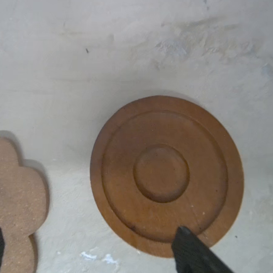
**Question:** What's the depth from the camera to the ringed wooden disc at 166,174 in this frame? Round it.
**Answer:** 17 centimetres

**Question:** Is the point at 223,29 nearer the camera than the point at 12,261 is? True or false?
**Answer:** false

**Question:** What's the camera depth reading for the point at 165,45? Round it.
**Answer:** 19 centimetres

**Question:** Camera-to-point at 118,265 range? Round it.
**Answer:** 16 centimetres

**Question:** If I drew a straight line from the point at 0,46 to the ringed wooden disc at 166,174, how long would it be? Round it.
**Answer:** 19 centimetres

